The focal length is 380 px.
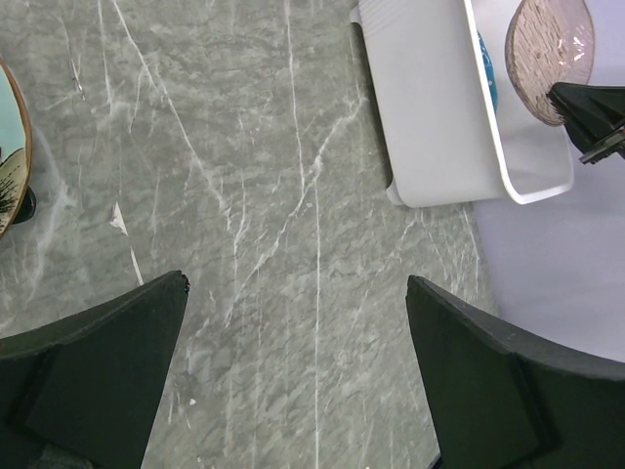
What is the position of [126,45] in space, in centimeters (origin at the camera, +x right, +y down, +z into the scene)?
(-15.6, -16.2, 32.0)

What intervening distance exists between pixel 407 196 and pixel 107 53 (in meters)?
0.366

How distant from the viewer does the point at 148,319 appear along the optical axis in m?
0.115

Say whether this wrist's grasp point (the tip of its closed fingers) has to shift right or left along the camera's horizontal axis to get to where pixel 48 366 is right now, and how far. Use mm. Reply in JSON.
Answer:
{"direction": "left", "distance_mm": 44}

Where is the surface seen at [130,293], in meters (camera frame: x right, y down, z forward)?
(-0.056, 0.017, 0.117)

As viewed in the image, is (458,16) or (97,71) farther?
(458,16)

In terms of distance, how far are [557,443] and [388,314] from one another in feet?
1.477

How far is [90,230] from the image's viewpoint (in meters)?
0.285

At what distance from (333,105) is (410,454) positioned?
0.464m

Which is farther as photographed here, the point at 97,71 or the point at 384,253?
the point at 384,253

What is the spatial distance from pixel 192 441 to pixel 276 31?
16.78 inches

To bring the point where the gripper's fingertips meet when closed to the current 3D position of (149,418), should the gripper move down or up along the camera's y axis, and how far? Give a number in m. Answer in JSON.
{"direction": "down", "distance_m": 0.039}

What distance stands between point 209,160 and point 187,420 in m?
0.228

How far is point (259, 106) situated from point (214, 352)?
0.252 m

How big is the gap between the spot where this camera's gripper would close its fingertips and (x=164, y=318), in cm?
4.9

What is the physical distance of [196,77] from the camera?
1.181ft

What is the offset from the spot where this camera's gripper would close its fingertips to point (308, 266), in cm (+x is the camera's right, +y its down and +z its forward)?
(0.2, 1.5, 27.3)

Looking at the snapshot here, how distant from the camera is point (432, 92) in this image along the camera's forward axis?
1.443ft

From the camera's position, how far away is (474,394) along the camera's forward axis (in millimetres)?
87

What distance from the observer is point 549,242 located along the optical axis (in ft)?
2.200

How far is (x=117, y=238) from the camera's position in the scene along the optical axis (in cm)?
29.7

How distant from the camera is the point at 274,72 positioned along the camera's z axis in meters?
0.425

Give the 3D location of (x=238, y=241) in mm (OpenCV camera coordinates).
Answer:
(-70, 5, 368)

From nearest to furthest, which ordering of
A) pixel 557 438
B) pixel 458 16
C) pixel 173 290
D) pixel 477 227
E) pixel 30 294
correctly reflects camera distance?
pixel 557 438 → pixel 173 290 → pixel 30 294 → pixel 458 16 → pixel 477 227

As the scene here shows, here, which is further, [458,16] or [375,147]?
[375,147]

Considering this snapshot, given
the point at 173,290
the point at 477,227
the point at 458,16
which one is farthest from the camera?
the point at 477,227

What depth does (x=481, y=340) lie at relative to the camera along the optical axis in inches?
3.31
